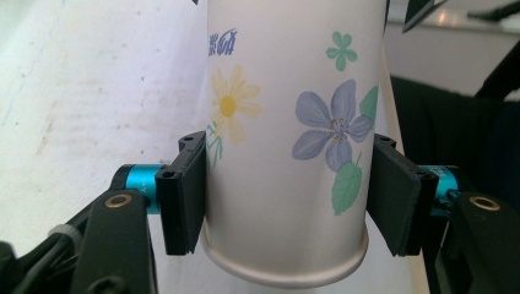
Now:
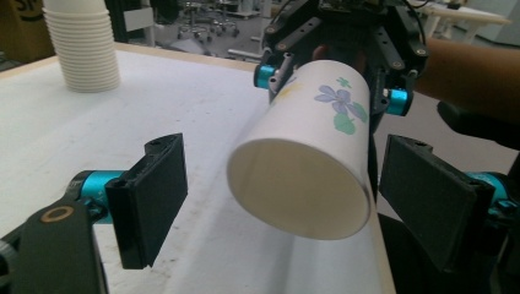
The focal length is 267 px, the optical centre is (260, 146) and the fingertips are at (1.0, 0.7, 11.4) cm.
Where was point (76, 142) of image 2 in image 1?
[28, 76]
